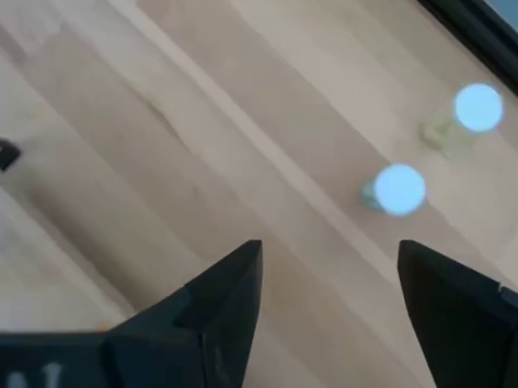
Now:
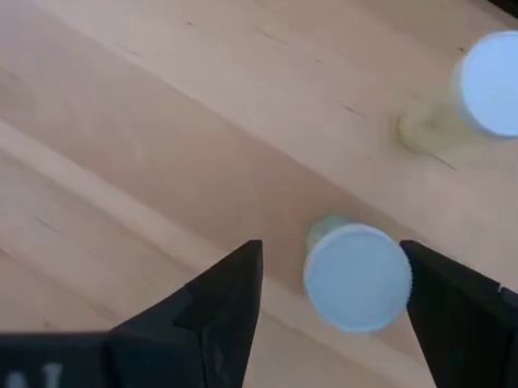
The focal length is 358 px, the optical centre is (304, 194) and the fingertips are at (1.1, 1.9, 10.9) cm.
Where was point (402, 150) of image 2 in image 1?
[424, 145]
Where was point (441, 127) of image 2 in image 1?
[447, 131]
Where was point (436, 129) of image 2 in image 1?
[444, 133]
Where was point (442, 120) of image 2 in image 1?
[447, 130]
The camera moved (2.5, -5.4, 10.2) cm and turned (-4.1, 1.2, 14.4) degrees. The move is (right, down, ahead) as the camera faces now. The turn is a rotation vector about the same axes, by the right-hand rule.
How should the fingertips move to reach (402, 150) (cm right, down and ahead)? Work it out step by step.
Match in image 1: (424, 145)
Lens distortion: small
Without the rotation = (424, 145) rotated by (4.1, -1.2, -14.4) degrees = (398, 91)
Disparity in y = 91 - 150 = -59 px
Pixels from centre = 91 - 194 = -103 px
Depth = (focal length * move down - pixels from centre * move ahead) / disparity = (358 * (-5.4) - (-103) * 10.2) / (-59) = (-1933.2 - (-1050.6)) / (-59) = -882.6 / (-59) = 15.0 cm
Right of the camera = (x - centre x) * depth / focal length = (402 - 304) * 15.0 / 358 = 4.1 cm
Down from the camera = (y - centre y) * depth / focal length = (150 - 194) * 15.0 / 358 = -1.8 cm
From the fingertips = (right, down, depth) - fingertips = (4.1, -1.8, 15.0) - (1.1, 1.9, 10.9) = (3.0, -3.7, 4.1) cm
Is that point where the fingertips would close? no
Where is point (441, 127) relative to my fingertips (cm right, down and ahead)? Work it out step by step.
Match in image 1: (447, 131)
Lens distortion: small
Without the rotation = (447, 131) rotated by (4.1, -1.2, -14.4) degrees = (418, 72)
Disparity in y = 72 - 127 = -55 px
Pixels from centre = 72 - 194 = -122 px
Depth = (focal length * move down - pixels from centre * move ahead) / disparity = (358 * (-5.4) - (-122) * 10.2) / (-55) = (-1933.2 - (-1244.4)) / (-55) = -688.8 / (-55) = 12.5 cm
Right of the camera = (x - centre x) * depth / focal length = (441 - 304) * 12.5 / 358 = 4.8 cm
Down from the camera = (y - centre y) * depth / focal length = (127 - 194) * 12.5 / 358 = -2.3 cm
From the fingertips = (right, down, depth) - fingertips = (4.8, -2.3, 12.5) - (1.1, 1.9, 10.9) = (3.7, -4.2, 1.6) cm
Is that point where the fingertips would close? no
